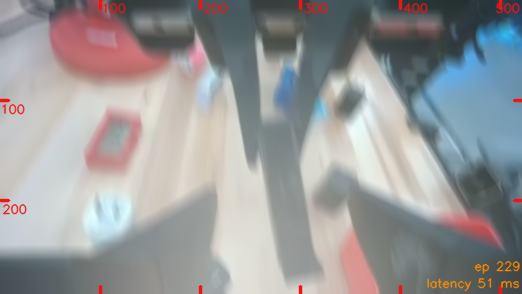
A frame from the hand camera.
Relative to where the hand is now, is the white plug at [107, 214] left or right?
left
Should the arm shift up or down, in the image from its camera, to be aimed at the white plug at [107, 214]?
down
